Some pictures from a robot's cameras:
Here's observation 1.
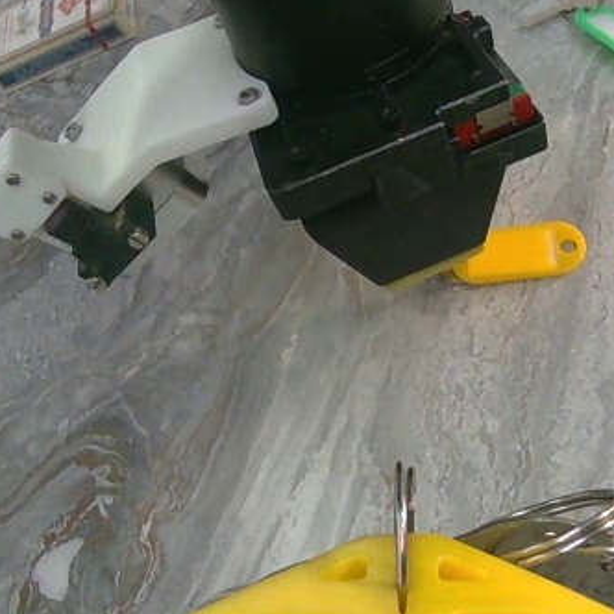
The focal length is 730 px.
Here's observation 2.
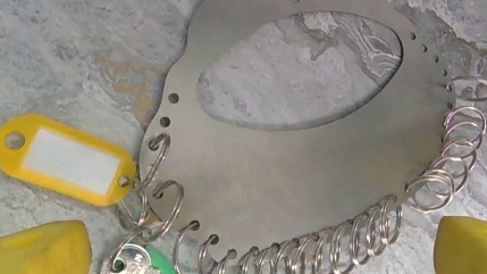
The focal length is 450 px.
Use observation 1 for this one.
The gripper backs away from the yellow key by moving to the left.
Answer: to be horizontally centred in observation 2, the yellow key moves right.
